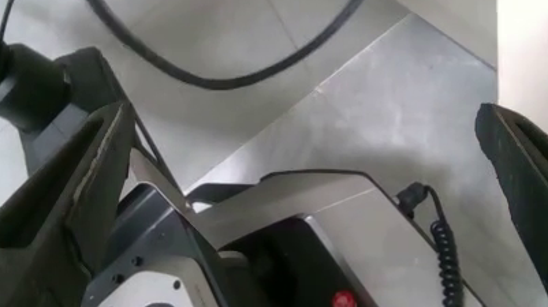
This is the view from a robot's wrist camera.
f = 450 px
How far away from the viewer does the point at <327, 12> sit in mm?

861 mm.

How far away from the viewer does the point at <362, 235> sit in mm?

606 mm.

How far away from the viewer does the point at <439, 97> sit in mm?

835 mm.

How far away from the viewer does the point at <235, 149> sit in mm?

1073 mm.

